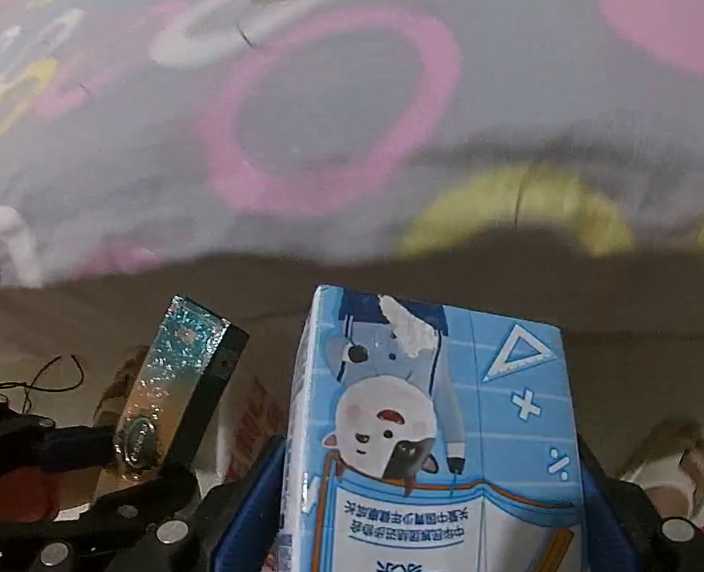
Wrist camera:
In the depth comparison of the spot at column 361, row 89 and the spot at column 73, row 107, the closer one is the spot at column 361, row 89.
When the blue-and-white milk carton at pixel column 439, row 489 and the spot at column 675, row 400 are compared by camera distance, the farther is the spot at column 675, row 400.
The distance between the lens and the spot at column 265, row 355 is 393 millimeters.
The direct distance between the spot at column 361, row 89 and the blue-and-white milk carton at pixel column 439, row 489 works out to 139 millimeters.
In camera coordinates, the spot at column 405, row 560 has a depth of 76 millimeters.
